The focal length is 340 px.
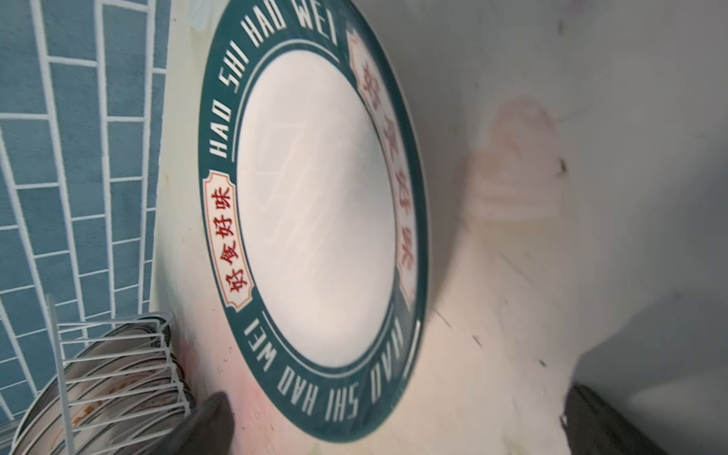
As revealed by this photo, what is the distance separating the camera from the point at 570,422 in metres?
0.089

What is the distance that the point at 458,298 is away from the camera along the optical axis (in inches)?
4.73

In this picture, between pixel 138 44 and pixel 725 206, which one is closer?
pixel 725 206

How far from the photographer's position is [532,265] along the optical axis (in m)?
0.097

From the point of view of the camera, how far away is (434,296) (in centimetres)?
12.9

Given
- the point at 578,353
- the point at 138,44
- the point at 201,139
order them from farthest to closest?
1. the point at 138,44
2. the point at 201,139
3. the point at 578,353

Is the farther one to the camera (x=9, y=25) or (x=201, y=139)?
(x=9, y=25)

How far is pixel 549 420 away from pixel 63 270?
26.09 inches

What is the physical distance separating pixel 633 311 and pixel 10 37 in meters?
0.477

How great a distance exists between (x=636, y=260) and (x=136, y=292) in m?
0.762

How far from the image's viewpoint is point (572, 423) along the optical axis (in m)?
0.087

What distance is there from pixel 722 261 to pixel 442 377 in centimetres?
9.4

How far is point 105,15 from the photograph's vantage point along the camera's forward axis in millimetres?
339

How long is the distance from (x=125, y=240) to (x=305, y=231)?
49.1cm

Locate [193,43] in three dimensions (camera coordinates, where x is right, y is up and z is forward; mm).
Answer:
(-140, 143, 291)

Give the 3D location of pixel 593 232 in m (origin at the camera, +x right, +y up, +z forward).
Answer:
(0.060, -0.001, 0.083)

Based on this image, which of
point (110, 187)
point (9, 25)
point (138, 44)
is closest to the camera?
point (9, 25)

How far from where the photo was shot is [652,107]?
70 millimetres

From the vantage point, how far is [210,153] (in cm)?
23.2

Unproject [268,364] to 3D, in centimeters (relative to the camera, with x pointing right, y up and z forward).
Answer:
(-5.5, -7.6, 21.1)

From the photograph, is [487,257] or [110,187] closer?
[487,257]

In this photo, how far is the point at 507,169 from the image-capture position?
99mm

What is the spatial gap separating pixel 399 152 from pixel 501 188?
0.109ft
